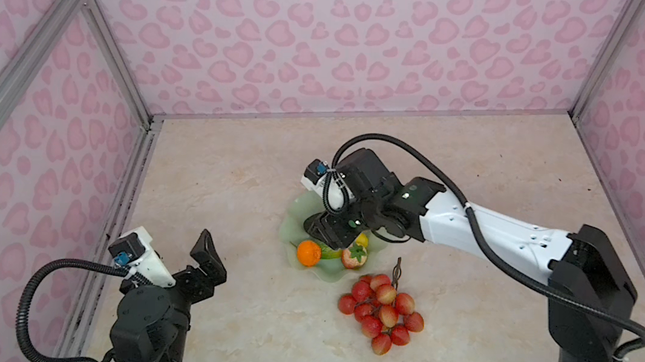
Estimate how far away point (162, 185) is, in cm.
109.1
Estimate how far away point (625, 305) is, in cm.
50.2
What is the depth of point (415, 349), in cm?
84.7
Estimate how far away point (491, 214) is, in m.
0.567
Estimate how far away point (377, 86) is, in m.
1.204
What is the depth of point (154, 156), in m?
1.159
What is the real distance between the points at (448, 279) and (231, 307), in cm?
44.3
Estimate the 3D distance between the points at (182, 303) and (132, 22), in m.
0.720
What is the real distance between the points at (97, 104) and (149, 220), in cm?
30.0
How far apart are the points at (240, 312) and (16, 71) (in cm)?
58.4
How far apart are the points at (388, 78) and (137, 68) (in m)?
0.643
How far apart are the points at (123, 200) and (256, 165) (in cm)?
33.5
